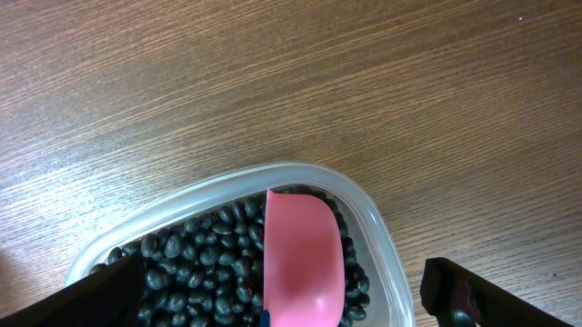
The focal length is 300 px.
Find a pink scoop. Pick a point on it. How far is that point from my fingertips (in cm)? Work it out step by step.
Where the fingertips would meet: at (287, 270), depth ≈ 9.5 cm
Pink scoop: at (304, 290), depth ≈ 12.8 cm
Ahead = object depth - fingertip depth = 12.8 - 9.5 = 3.3 cm
Right of the fingertips ≈ 0.7 cm
Down from the fingertips ≈ 2.1 cm
Distance = sqrt(ahead^2 + right^2 + down^2) = sqrt(3.3^2 + 0.7^2 + 2.1^2) = 4.0 cm
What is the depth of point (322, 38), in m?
0.205
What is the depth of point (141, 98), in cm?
21.4
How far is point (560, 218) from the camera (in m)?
0.195
